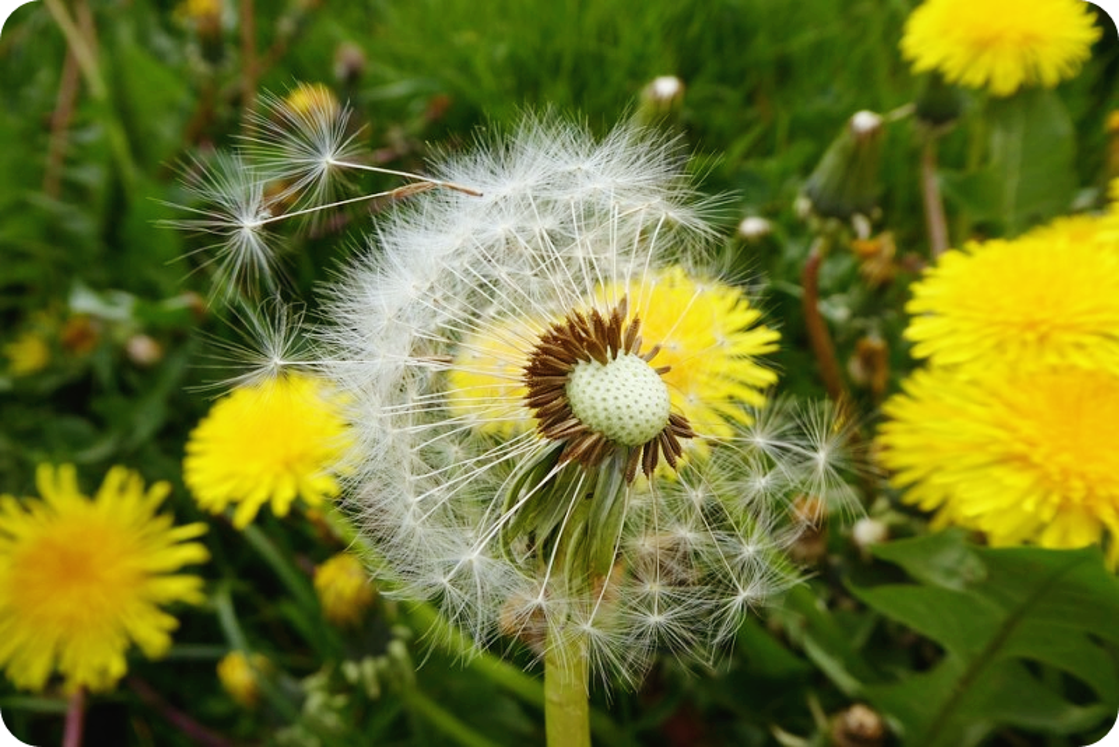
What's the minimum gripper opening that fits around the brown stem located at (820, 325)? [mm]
3
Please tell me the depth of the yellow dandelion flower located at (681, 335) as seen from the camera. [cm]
18.7
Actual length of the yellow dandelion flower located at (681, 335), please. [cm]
3.7
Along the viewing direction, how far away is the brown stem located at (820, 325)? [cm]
22.3
